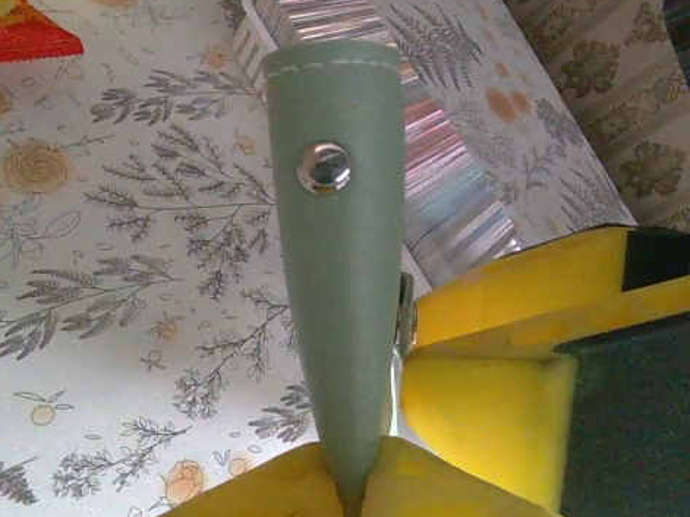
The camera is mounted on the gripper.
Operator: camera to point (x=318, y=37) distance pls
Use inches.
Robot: 13 in.
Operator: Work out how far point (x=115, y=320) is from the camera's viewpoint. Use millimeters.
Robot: 260 mm.
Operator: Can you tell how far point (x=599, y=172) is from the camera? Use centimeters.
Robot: 62 cm.
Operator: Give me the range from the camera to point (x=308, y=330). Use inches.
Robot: 3 in.
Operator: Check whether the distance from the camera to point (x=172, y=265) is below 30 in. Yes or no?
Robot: Yes.
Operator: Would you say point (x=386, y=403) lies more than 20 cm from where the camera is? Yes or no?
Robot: No.
